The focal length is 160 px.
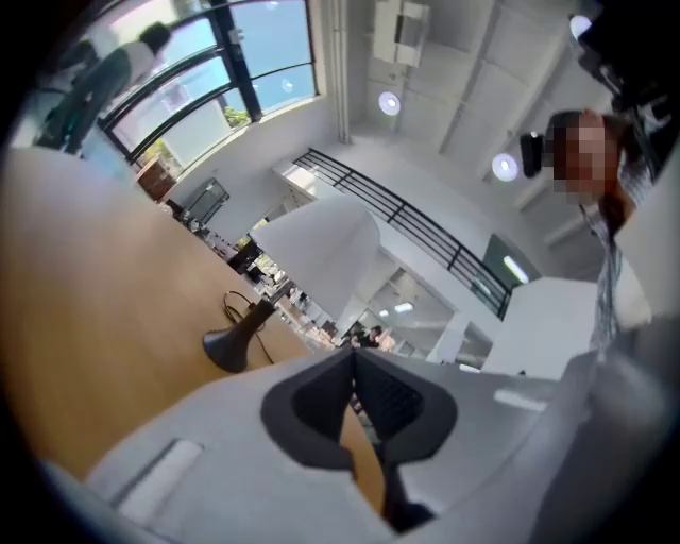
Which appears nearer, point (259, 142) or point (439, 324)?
point (259, 142)

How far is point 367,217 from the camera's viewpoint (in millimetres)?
239

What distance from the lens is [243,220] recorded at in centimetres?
359.1

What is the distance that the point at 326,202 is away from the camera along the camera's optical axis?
0.735 feet

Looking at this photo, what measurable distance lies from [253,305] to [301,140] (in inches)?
175.14

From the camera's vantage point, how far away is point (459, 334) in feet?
5.438

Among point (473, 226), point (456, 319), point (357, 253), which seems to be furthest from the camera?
point (473, 226)

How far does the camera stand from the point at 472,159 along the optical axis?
9.149ft

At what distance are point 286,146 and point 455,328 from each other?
512.5 centimetres

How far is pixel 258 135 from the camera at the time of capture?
8.095 ft

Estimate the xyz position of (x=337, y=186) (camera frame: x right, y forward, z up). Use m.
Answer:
(-0.173, 3.312, 1.871)

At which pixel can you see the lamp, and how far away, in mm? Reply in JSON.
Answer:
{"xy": [319, 241], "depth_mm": 196}

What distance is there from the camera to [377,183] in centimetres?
323.2

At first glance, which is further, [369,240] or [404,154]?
[404,154]

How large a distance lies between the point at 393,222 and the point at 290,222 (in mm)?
3072

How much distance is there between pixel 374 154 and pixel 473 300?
399.8cm

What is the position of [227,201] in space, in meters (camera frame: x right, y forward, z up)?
(-2.612, 2.926, 1.539)

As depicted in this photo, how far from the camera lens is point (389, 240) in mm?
2720
